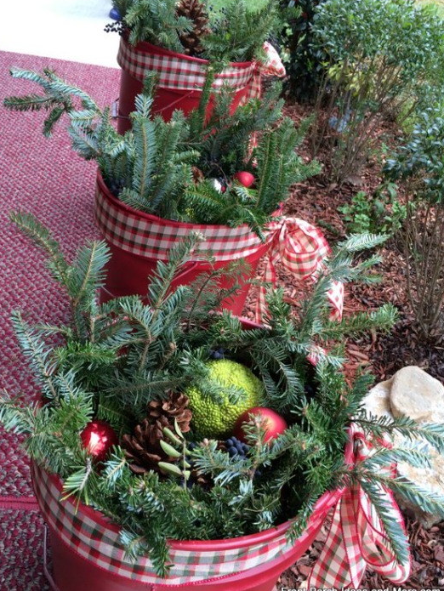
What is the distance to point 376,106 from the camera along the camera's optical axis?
2.93m

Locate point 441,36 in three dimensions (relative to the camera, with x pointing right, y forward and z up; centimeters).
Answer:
(97, 260, 114)

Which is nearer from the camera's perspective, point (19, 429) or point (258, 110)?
point (19, 429)

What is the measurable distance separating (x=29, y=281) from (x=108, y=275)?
68 cm

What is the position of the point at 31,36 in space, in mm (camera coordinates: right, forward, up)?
(-1409, 4381, 1923)

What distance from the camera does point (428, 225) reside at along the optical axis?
118 inches

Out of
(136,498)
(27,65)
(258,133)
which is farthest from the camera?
(27,65)

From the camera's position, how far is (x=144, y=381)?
3.34ft

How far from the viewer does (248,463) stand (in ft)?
2.98

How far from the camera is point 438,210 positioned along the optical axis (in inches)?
85.4

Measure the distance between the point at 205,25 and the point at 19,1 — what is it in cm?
351

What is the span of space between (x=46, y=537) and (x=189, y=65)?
1623 millimetres

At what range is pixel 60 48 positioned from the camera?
14.0ft

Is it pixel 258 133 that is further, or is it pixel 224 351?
pixel 258 133

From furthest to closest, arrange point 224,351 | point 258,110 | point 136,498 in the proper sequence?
point 258,110 > point 224,351 > point 136,498

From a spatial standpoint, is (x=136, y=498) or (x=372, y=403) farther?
(x=372, y=403)

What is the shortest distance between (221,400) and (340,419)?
0.67 feet

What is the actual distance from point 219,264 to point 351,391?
689mm

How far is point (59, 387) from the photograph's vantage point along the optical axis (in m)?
0.97

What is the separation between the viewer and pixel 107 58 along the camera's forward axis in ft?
14.1

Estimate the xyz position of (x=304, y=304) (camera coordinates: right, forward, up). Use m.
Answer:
(0.16, 1.11, -0.02)

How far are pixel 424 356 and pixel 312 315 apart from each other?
128 cm

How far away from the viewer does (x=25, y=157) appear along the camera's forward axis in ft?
9.77
